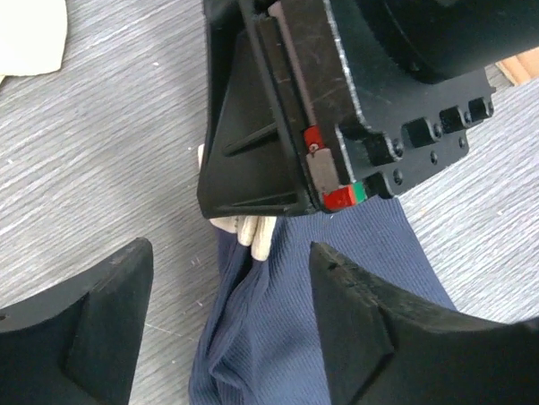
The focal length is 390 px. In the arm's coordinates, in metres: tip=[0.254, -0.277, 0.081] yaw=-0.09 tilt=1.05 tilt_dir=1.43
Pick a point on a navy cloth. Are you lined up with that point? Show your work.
Navy cloth: pixel (259, 376)
Spot straight below the gripper: (221, 256)
Offset right in the picture ≈ 0.020 m
Offset up in the picture ≈ -0.061 m
Picture right, in the arm's axes = (cos(yaw), sin(yaw)) = (cos(-0.09), sin(-0.09)) = (0.996, -0.090)
Picture up, in the arm's axes = (-sin(yaw), cos(yaw)) = (0.090, 0.996)
Move = offset right × picture right + offset up × picture up = 0.020 × (0.996, -0.090) + (-0.061) × (0.090, 0.996) = (0.014, -0.063) m
Goal = tip + move = (0.254, -0.277) + (0.014, -0.063) = (0.268, -0.340) m
Distance to move = √(0.014² + (-0.063)²) = 0.065 m
Lined up (within 0.02 m)? 0.065 ≥ 0.02, so no
